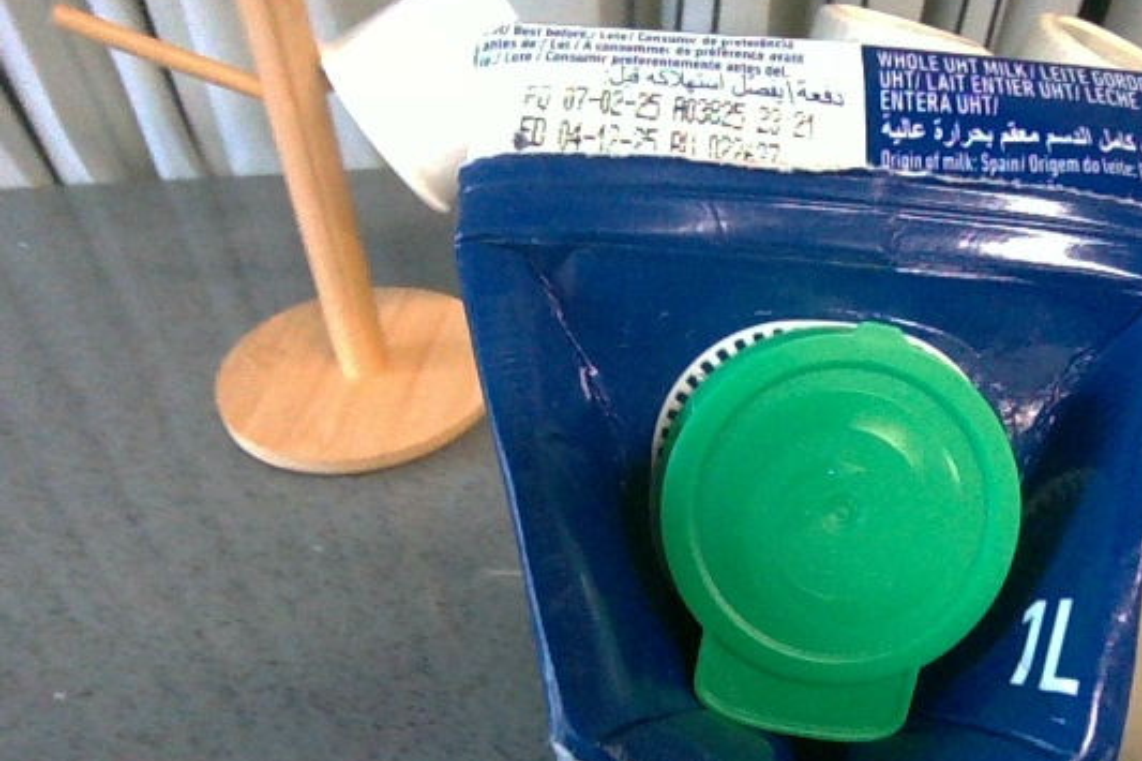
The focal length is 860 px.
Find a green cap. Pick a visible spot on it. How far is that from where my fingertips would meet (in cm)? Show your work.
Where the fingertips would meet: at (760, 609), depth ≈ 10.2 cm
Green cap: at (830, 524), depth ≈ 7.0 cm
Forward = object depth − fingertip depth = 7.0 − 10.2 = -3.2 cm
Right of the fingertips ≈ 0.3 cm
Down from the fingertips ≈ -1.4 cm
Straight-line distance = √(forward² + right² + down²) = √((-3.2)² + 0.3² + (-1.4)²) = 3.5 cm
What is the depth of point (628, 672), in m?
0.071
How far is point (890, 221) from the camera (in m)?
0.076
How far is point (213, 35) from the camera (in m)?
0.479
